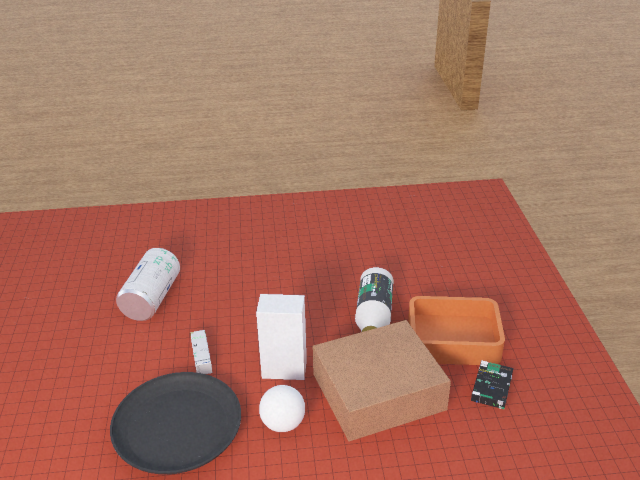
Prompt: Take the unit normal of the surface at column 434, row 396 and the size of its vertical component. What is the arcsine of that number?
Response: 0°

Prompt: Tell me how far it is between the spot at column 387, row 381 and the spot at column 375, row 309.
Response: 15.9 centimeters

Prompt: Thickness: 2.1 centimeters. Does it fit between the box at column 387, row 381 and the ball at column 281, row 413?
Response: yes

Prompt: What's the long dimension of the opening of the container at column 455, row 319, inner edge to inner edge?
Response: 12.5 centimeters

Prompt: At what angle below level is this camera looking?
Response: 35°

